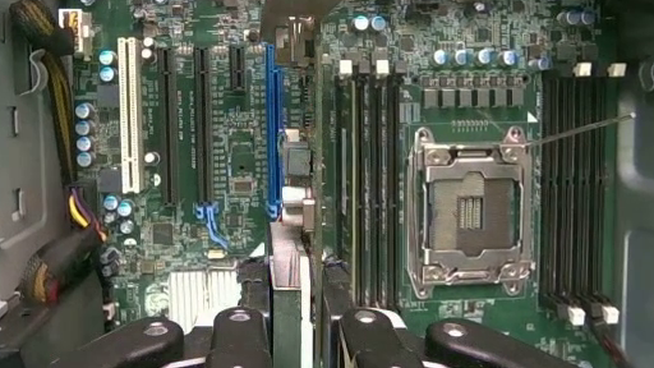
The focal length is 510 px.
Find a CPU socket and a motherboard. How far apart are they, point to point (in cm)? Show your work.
CPU socket: pixel (470, 235), depth: about 29.7 cm
Motherboard: pixel (431, 93), depth: about 29.1 cm
Offset in the image plane: about 8.8 cm
Depth offset = 29.7 - 29.1 = 0.6 cm
Straight-line distance = sqrt(offset in the image plane^2 + depth offset^2) = sqrt(8.8^2 + 0.6^2) = 8.8 cm
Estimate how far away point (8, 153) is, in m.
0.225
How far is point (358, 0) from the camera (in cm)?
29.1
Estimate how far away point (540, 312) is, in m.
0.305
